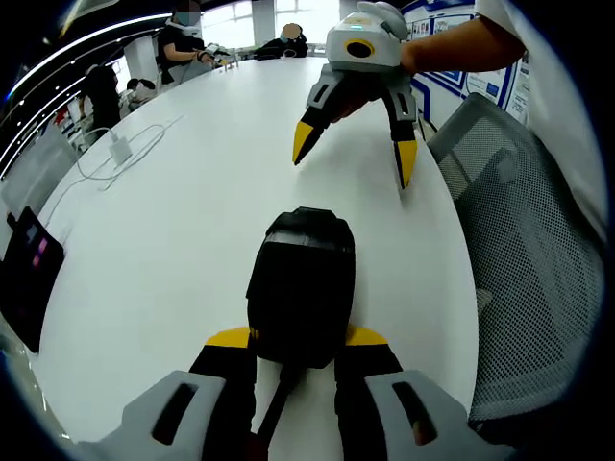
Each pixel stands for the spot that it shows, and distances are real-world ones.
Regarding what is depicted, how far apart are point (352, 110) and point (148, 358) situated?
0.35m

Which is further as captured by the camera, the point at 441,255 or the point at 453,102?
the point at 453,102

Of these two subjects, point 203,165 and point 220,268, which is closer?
point 220,268

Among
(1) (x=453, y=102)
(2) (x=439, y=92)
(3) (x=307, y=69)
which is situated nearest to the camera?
(3) (x=307, y=69)

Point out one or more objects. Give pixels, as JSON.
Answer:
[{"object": "grey mesh chair", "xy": [520, 239]}]

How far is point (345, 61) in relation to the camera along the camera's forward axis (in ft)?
0.49

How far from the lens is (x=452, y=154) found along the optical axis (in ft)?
0.90

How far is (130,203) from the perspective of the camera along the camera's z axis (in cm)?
22.2

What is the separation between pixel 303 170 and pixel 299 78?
0.62m

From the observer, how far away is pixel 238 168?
0.821ft

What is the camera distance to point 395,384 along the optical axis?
0.170ft

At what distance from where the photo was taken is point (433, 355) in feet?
0.39

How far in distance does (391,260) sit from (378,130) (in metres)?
0.27

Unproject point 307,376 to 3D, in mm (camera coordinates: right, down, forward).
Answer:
(3, 100, 118)

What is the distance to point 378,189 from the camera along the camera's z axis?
22.7 centimetres

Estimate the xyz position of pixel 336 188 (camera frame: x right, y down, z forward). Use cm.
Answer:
(3.9, -5.1, 22.6)

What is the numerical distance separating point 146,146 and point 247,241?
39.0 centimetres

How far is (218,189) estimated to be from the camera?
227mm
